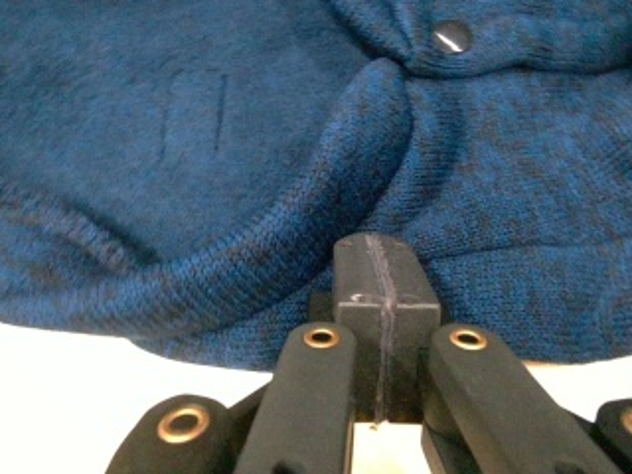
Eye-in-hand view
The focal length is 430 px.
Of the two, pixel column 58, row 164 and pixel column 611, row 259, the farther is pixel column 58, row 164.
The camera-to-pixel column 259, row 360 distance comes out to nine centimetres.
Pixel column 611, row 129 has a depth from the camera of eleven centimetres.
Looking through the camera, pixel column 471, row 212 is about ten centimetres away.
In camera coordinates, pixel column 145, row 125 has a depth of thirteen centimetres.
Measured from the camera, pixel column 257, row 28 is fifteen centimetres away.
